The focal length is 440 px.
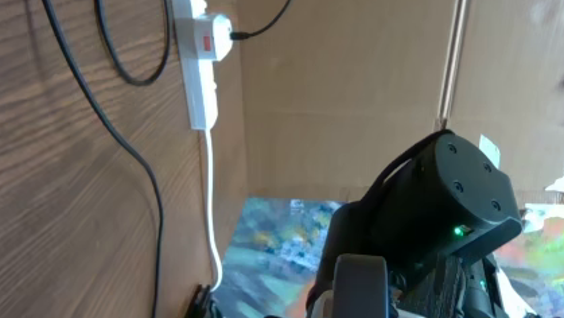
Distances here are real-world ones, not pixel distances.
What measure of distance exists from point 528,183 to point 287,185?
0.563 m

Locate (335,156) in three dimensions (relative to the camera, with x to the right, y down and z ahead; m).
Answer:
(0.122, -0.004, 0.980)

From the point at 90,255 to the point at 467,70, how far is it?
0.784 meters

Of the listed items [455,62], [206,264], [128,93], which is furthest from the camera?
[455,62]

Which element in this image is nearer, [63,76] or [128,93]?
[63,76]

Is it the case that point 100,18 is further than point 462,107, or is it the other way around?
point 462,107

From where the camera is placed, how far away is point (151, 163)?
49.2 cm

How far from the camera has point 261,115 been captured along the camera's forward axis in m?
0.964

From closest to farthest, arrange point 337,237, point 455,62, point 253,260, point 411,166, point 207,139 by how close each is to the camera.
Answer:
point 411,166 → point 337,237 → point 207,139 → point 455,62 → point 253,260

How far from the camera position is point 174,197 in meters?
0.562

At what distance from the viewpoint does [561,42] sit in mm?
840

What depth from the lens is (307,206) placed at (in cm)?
107.1

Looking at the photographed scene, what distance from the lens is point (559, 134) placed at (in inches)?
35.81

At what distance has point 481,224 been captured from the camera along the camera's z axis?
0.684 feet

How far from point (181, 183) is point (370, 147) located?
1.651ft

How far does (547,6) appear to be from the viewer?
0.818 meters

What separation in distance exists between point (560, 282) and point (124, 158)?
113.5cm

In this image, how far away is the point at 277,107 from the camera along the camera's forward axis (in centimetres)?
95.3

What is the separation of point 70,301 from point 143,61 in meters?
0.244

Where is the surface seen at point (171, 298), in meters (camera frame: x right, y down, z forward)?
(-0.138, 0.176, 0.554)

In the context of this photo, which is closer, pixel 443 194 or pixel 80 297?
pixel 443 194

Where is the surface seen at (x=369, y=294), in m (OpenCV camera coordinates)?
(0.016, 0.025, 0.079)

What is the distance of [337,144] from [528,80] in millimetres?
422
